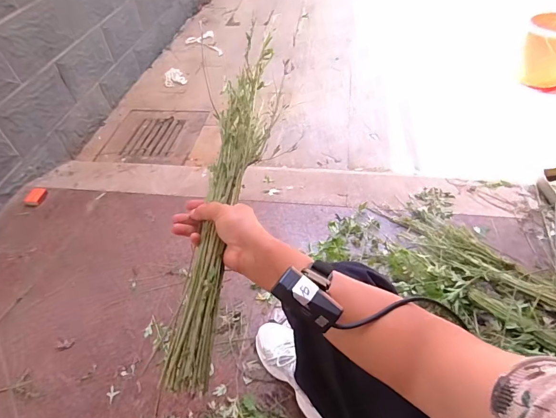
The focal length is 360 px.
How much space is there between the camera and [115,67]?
1.831 metres

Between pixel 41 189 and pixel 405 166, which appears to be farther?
pixel 405 166

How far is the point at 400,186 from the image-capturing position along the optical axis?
1.333 metres

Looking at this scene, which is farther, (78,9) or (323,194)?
(78,9)

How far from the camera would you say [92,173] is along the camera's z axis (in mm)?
1428

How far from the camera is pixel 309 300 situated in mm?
347

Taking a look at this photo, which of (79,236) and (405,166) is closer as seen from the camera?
(79,236)

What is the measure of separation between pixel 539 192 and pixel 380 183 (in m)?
0.547

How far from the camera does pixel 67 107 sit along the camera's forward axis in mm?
1544

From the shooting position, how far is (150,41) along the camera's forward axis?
2099 mm

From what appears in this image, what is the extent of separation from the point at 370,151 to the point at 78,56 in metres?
1.356

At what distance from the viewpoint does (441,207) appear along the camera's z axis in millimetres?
1184

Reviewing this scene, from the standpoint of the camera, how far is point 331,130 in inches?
66.15

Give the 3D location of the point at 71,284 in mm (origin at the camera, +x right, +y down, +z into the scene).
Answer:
(-603, 221, 1038)

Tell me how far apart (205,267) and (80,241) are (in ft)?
2.974

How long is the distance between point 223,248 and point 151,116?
62.98 inches

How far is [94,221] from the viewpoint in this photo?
1.211 metres

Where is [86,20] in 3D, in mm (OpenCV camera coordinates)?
(-860, -845, 1600)

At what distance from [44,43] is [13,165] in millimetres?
506

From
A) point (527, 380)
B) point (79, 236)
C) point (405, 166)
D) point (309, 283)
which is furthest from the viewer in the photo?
point (405, 166)

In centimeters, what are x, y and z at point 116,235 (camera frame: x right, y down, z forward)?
(-52.3, 8.7, 115.6)

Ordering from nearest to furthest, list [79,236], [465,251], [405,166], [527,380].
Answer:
[527,380]
[465,251]
[79,236]
[405,166]

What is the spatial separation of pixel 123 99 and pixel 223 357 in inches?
61.37
